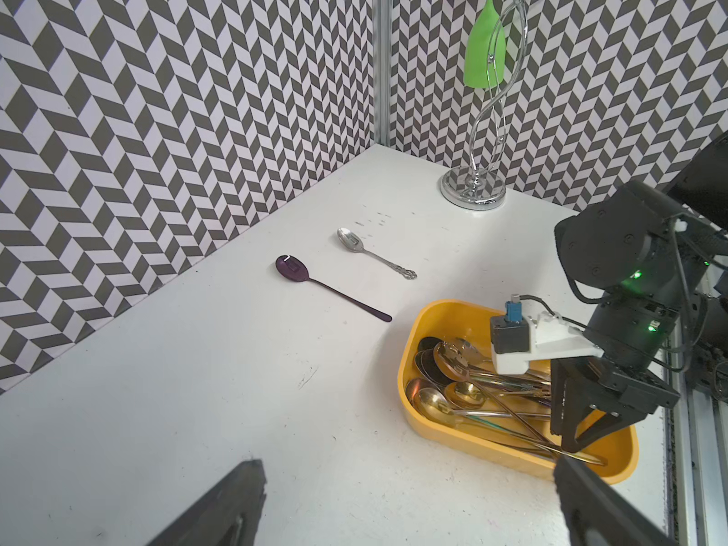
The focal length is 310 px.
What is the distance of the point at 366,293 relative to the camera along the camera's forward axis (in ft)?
1.60

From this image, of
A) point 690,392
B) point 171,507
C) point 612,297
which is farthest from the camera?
point 690,392

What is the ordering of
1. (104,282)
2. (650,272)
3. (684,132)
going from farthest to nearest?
(684,132) → (104,282) → (650,272)

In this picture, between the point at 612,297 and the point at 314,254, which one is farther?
the point at 314,254

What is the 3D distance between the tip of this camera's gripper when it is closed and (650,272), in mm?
228

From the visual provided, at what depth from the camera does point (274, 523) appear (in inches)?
11.54

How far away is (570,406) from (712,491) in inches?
8.46

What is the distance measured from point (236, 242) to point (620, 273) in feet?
1.87

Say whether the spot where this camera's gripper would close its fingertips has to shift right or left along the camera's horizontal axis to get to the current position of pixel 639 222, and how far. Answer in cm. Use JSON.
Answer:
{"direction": "right", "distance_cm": 17.1}

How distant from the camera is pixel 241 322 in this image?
18.12 inches

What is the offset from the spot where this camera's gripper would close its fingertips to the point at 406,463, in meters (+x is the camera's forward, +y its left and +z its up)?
(0.230, -0.040, -0.140)

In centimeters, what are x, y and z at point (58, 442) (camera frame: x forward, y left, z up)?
(35.9, 33.8, -17.7)

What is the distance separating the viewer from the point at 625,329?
220 mm

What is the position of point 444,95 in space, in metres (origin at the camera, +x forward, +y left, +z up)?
(0.735, -0.197, 0.393)

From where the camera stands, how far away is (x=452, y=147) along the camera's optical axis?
78.8 centimetres

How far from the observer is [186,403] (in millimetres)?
380

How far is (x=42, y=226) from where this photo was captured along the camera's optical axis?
392 millimetres

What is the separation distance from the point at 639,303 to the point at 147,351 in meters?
0.56

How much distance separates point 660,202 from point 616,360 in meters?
0.12

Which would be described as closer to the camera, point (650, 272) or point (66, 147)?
point (650, 272)

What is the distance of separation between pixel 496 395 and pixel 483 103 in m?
0.61

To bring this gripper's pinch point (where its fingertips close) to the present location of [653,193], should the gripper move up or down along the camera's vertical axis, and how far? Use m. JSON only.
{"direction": "up", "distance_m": 0.104}

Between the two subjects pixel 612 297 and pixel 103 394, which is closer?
pixel 612 297

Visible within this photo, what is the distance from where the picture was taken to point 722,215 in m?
0.20

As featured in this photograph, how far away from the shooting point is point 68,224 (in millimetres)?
409

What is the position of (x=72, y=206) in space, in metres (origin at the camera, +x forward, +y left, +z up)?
(0.407, 0.352, 0.074)

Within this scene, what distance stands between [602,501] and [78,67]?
1.775 feet
